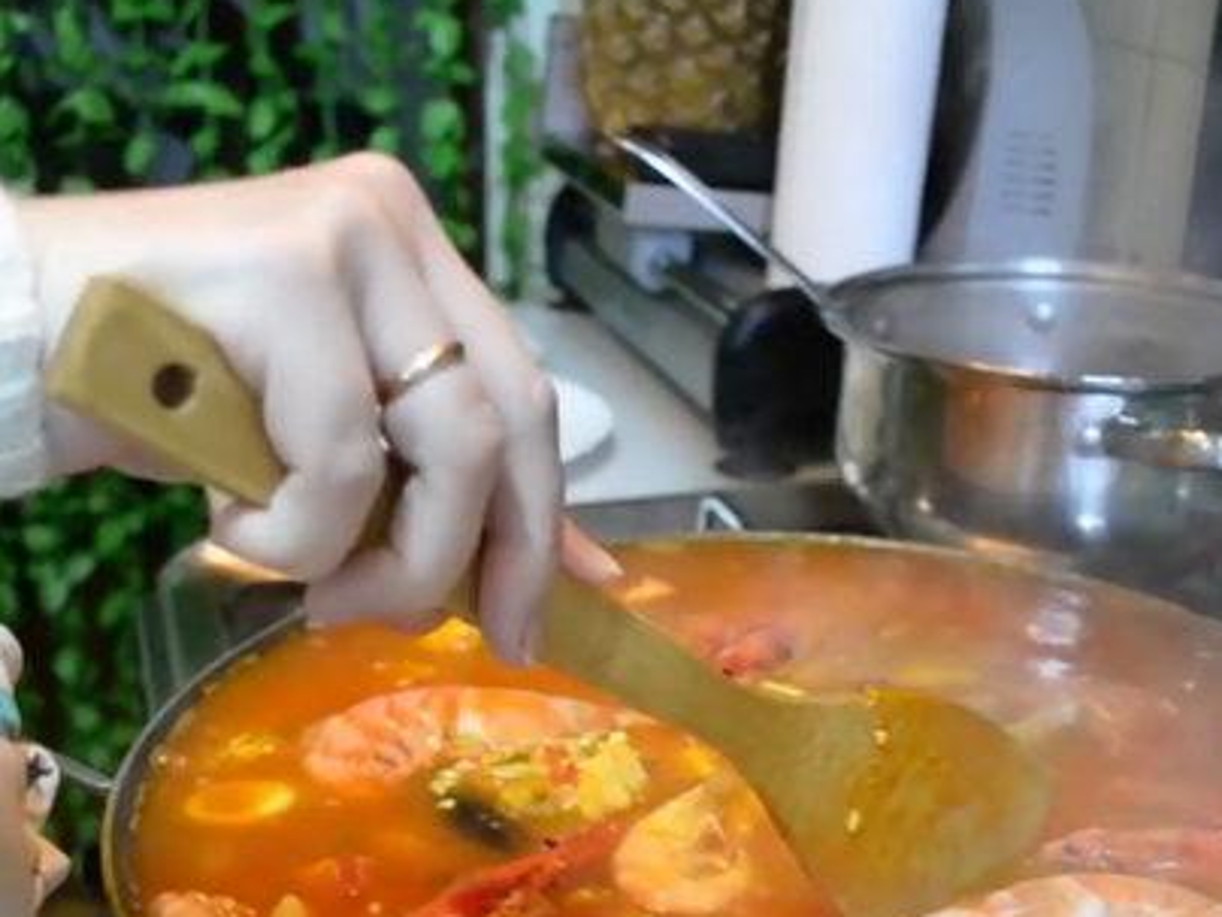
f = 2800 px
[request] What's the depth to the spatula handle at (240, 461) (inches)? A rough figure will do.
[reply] roughly 26 inches
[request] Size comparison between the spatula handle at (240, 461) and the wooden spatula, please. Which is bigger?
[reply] the wooden spatula
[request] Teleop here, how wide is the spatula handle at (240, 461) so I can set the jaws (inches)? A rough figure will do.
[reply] roughly 1 inch
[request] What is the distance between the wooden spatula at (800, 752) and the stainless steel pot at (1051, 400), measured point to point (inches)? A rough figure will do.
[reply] roughly 8 inches
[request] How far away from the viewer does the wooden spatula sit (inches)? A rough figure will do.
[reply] roughly 34 inches
